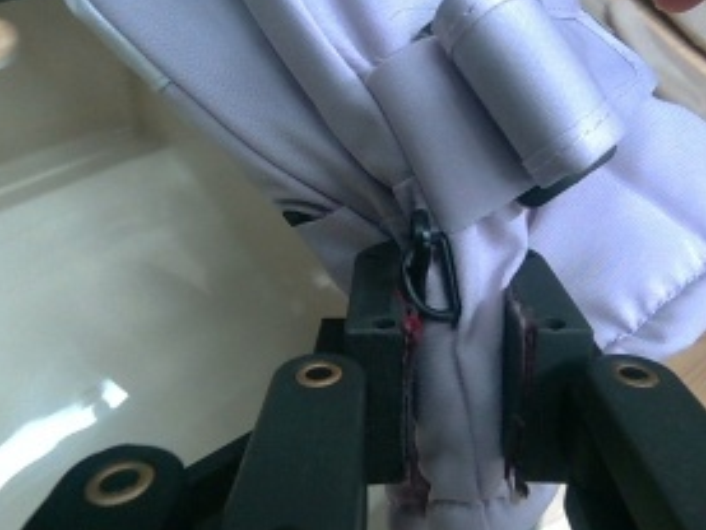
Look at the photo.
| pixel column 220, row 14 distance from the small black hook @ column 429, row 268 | 0.06 metres |
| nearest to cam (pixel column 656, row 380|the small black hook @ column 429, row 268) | Pixel column 656, row 380 |
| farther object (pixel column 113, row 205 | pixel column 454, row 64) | Pixel column 113, row 205 |
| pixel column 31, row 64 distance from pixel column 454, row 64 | 0.22 metres |
